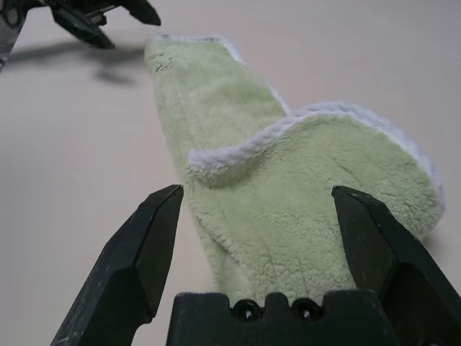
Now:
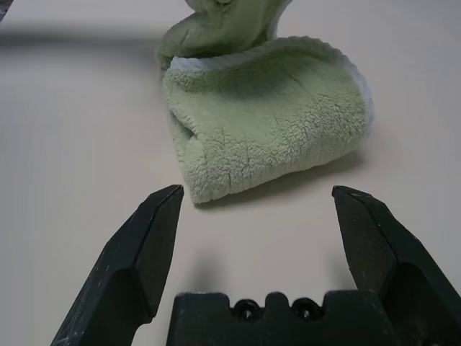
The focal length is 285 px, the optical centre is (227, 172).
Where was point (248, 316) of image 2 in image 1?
on the gripper
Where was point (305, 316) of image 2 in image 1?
on the gripper
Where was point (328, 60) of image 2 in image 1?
moved
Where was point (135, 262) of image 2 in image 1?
on the gripper
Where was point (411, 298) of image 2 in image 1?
on the gripper
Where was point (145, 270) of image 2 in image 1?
on the gripper
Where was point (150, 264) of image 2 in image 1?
on the gripper
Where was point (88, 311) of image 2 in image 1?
on the gripper
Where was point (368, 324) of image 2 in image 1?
on the gripper
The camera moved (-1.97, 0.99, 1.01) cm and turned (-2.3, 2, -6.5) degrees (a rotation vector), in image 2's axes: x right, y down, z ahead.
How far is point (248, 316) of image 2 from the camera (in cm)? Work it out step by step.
In image 1: it moves with the camera, so can't triangulate
Depth by eye ≈ 6.7 cm
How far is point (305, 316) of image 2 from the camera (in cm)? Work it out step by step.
In image 1: it moves with the camera, so can't triangulate
Depth by eye ≈ 6.5 cm
